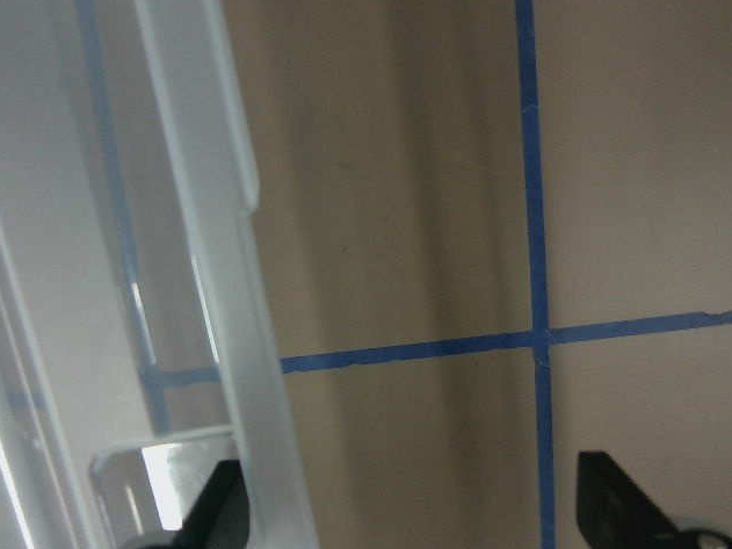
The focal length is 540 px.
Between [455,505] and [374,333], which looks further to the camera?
[455,505]

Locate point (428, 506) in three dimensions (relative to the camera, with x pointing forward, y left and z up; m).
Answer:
(0.347, -0.040, -0.149)

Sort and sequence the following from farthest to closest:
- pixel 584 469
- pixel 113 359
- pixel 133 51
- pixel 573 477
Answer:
pixel 573 477 > pixel 113 359 > pixel 133 51 > pixel 584 469

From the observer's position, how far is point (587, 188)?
0.31 m

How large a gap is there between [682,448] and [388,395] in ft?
0.64

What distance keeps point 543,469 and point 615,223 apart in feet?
0.53

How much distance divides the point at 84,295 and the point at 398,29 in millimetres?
232

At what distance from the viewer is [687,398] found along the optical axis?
340 millimetres

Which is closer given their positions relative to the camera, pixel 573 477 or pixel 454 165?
pixel 454 165

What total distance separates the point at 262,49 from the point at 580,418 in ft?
0.95

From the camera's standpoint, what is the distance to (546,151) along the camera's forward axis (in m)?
0.31

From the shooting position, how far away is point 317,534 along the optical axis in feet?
1.14

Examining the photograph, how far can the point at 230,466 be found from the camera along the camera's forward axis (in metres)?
0.14

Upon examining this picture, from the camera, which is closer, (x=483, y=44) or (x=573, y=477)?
(x=483, y=44)

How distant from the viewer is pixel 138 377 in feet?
1.06

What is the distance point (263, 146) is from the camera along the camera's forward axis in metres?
0.30

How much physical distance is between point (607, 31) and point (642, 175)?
3.27 inches

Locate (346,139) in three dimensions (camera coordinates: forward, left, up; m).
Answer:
(0.302, 0.011, 0.075)

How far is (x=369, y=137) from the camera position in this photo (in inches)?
11.90

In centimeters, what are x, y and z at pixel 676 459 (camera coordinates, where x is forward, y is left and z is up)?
(34.7, -20.2, -12.0)

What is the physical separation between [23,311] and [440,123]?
0.26 metres

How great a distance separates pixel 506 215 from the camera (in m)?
0.31

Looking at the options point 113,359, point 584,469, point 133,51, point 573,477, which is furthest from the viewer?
point 573,477
